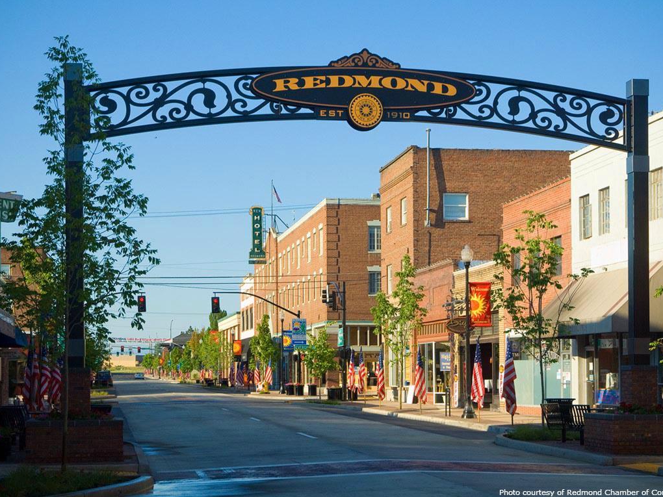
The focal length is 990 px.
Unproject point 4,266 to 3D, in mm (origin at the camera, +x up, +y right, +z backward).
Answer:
(-1455, -26154, -79611)

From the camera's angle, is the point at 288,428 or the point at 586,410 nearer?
the point at 586,410

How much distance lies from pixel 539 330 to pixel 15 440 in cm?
1344

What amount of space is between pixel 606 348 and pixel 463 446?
35.7 ft

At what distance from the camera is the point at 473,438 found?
26248 millimetres

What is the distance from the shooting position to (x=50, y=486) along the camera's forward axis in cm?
1363

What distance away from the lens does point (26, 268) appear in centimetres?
1581

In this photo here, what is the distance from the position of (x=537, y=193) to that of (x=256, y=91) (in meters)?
21.4

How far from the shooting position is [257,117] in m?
19.1

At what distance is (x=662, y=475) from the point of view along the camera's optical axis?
644 inches

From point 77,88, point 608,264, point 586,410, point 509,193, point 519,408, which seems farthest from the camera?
point 509,193

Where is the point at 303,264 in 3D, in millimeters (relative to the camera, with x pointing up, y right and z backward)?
(-1273, -2163, -77781)

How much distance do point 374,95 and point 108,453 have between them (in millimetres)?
8360

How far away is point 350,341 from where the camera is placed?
69311 mm

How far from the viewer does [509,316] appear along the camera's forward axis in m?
39.1

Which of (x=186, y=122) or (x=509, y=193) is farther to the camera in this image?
(x=509, y=193)

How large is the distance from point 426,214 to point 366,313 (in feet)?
64.3

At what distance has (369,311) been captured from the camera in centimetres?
6873

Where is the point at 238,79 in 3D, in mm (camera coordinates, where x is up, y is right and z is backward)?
(3257, -1785, -19142)

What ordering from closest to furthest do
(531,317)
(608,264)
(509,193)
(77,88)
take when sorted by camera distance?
(77,88) → (531,317) → (608,264) → (509,193)

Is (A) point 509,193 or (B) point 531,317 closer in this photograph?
(B) point 531,317

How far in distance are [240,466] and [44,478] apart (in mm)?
4800

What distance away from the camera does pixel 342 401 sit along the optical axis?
55.2 metres
